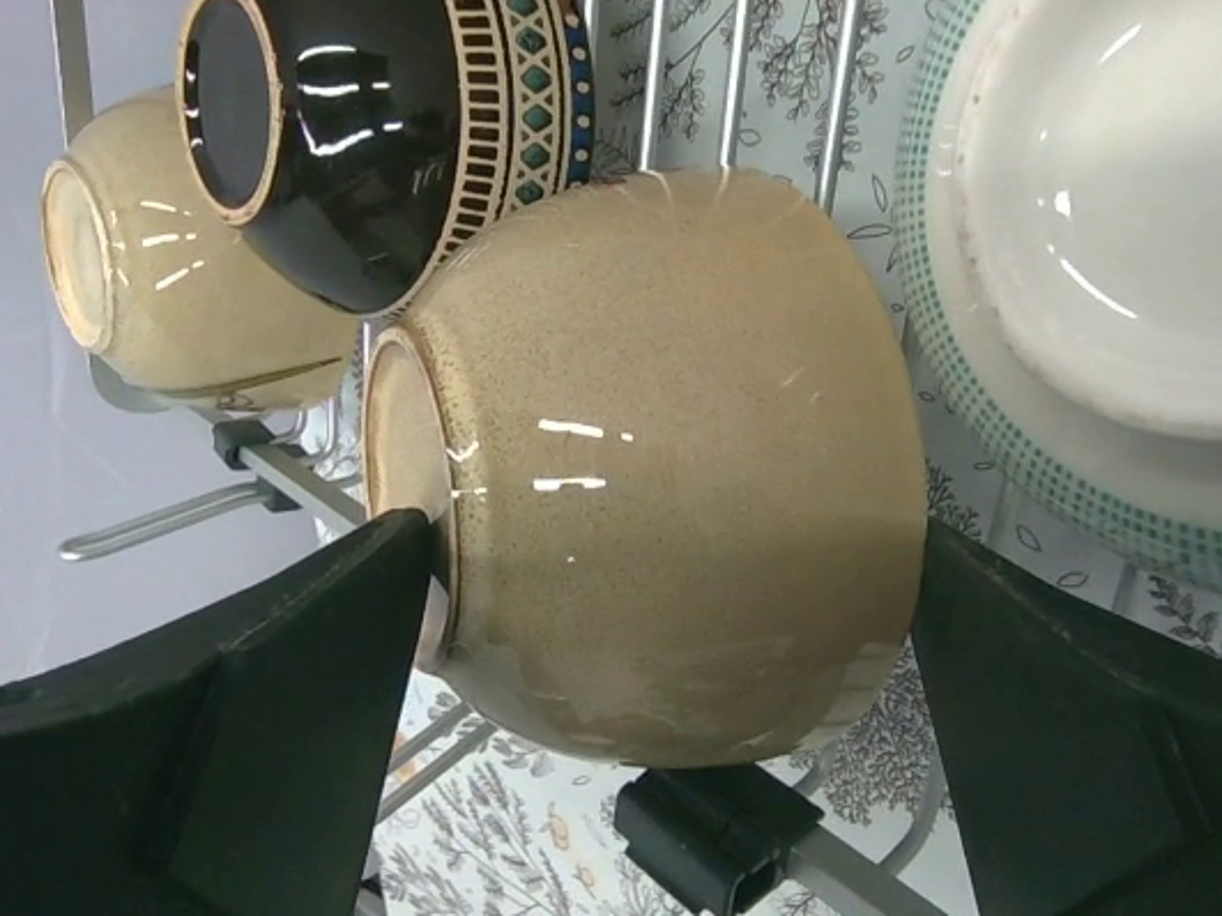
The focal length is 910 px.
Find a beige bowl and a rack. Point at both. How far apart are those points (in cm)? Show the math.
Beige bowl: at (640, 397), depth ≈ 13.0 cm
Rack: at (857, 884), depth ≈ 16.0 cm
Gap in the image plane ≈ 9.4 cm
Depth gap = 16.0 - 13.0 = 3.0 cm
Distance = √(gap in the image plane² + depth gap²) = √(9.4² + 3.0²) = 9.9 cm
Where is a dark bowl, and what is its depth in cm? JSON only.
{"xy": [385, 74], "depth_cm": 18.1}
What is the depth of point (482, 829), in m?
0.381
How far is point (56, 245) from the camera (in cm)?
28.0
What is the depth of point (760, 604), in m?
0.130
